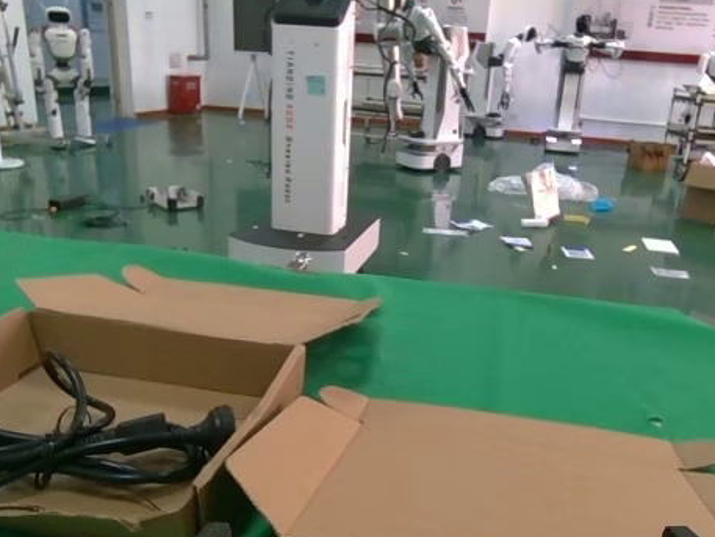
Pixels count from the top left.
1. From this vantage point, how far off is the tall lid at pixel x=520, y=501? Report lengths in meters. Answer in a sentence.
The z-distance from the camera to the tall lid at pixel x=520, y=501 is 0.35m.
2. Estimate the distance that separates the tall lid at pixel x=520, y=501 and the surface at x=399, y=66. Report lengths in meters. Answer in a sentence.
From the tall lid at pixel x=520, y=501 to the surface at x=399, y=66 it is 2.86m.
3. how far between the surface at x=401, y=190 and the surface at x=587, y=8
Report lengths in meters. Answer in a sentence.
The distance separating the surface at x=401, y=190 and the surface at x=587, y=8 is roughly 3.16m.
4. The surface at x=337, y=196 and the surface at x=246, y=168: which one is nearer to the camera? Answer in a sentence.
Of the two, the surface at x=337, y=196 and the surface at x=246, y=168, the one nearest the camera is the surface at x=337, y=196.
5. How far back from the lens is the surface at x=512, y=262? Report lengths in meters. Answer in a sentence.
The surface at x=512, y=262 is at a depth of 3.40m.
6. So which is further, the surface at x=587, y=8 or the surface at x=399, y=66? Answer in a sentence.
Depth comparison of the surface at x=587, y=8 and the surface at x=399, y=66: the farther is the surface at x=587, y=8.
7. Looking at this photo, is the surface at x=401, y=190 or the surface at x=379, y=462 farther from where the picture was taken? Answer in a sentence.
Between the surface at x=401, y=190 and the surface at x=379, y=462, the object deeper in the scene is the surface at x=401, y=190.
